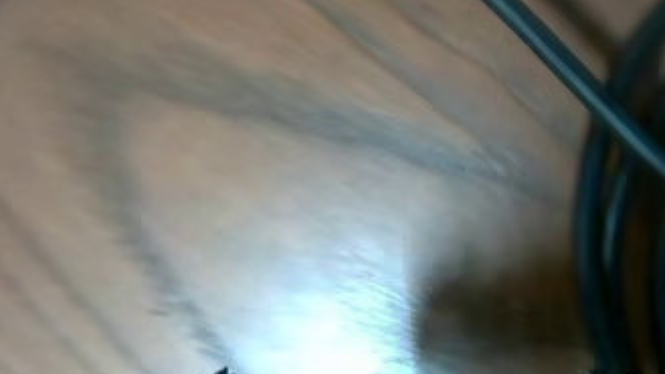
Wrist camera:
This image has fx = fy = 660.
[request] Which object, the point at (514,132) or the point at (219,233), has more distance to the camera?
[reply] The point at (219,233), I'd say.
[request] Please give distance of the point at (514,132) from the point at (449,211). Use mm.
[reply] About 20 mm, straight-line.
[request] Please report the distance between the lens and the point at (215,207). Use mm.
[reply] 148 mm from the camera.
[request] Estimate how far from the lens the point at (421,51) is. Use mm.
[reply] 131 mm or so.
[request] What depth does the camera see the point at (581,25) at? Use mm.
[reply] Looks like 119 mm.
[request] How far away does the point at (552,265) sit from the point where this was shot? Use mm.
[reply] Maybe 121 mm.
